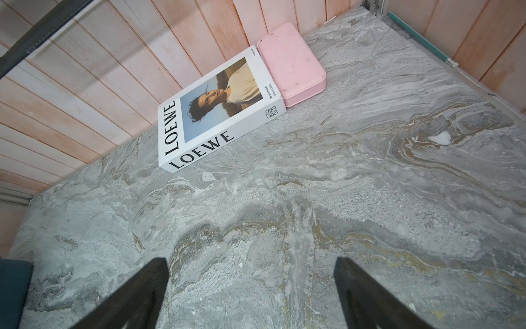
Q: How wide should I open the fingers to get around the pink case at (x=294, y=67)? [mm] A rough figure will do. Digits only.
A: 88
Q: Give an estimate of the overall length of the box at (x=233, y=101). [mm] A rough figure will do. Digits only.
A: 270
Q: What's the depth to the box at (x=233, y=101)? [mm] A rough figure will do. Digits only.
A: 365
